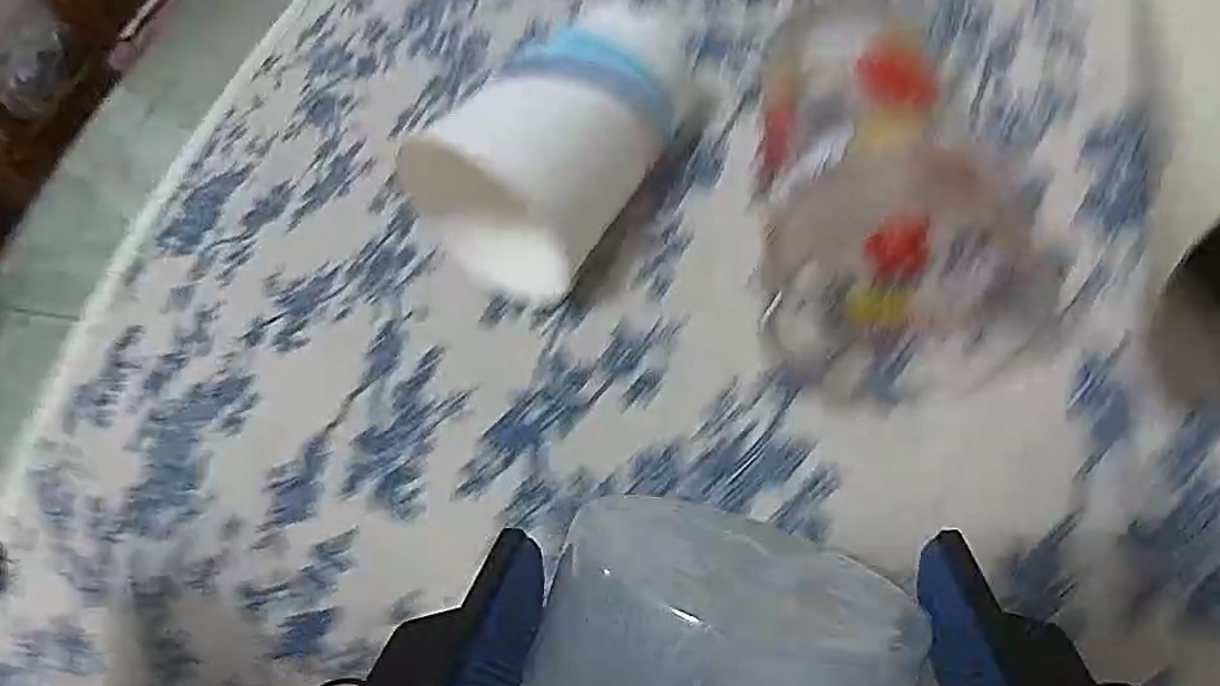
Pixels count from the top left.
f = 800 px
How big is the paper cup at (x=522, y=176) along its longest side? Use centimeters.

roughly 10cm

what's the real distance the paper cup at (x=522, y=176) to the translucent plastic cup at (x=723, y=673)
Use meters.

roughly 0.15m

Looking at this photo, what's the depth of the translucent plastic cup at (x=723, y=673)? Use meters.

roughly 0.10m

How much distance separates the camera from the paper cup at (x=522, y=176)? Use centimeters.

roughly 21cm

